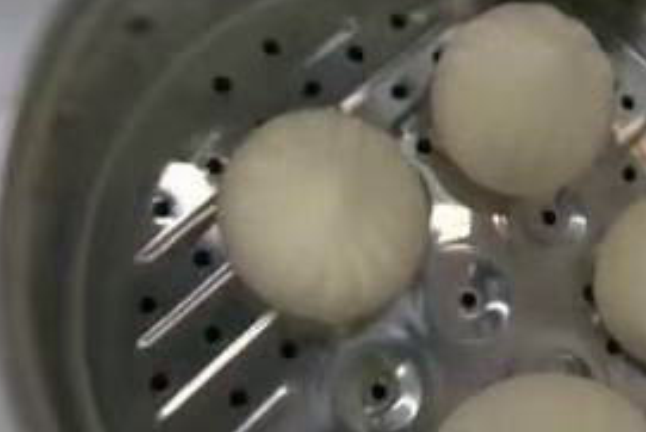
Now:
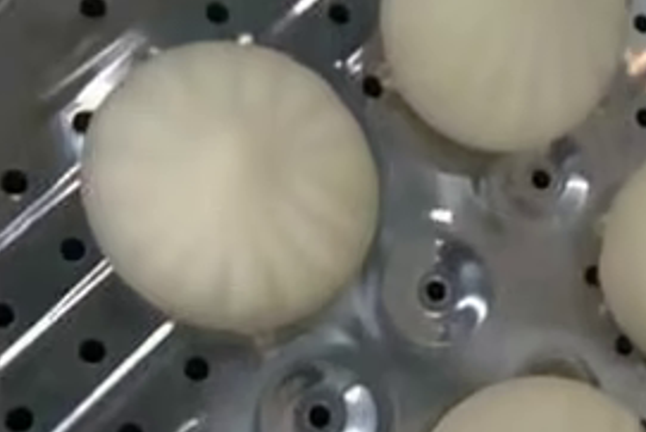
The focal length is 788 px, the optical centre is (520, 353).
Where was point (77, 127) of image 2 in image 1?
[211, 171]
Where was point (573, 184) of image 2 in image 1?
[575, 221]
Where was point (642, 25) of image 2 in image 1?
[627, 104]
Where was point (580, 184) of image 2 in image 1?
[580, 221]
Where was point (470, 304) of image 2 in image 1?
[496, 307]
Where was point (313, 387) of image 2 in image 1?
[375, 369]
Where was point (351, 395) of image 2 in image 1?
[404, 375]
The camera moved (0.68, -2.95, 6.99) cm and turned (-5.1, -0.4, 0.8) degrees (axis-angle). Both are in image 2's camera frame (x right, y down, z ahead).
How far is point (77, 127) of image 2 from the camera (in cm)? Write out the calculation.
Match in image 1: (211, 171)
Lens distortion: small
With the camera's turn undone = (211, 171) rotated by (5.1, 0.4, -0.8) degrees = (207, 100)
Disparity in x = 207 - 77 = 130 px
Pixels from centre = 207 - 520 = -313 px
Depth = (focal length · move right - pixels from centre · move ahead) / disparity = (788 · 0.68 - (-313) · 6.99) / 130 = (535.84 - (-2187.87)) / 130 = 2723.71 / 130 = 21.0 cm
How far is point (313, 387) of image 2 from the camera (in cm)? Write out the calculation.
Match in image 1: (375, 369)
Lens distortion: small
With the camera's turn undone = (375, 369) rotated by (5.1, 0.4, -0.8) degrees = (380, 301)
Disparity in y = 301 - 387 = -86 px
Pixels from centre = 301 - 353 = -52 px
Depth = (focal length · move down - pixels from centre · move ahead) / disparity = (788 · (-2.95) - (-52) · 6.99) / (-86) = (-2324.6 - (-363.48)) / (-86) = -1961.12 / (-86) = 22.8 cm
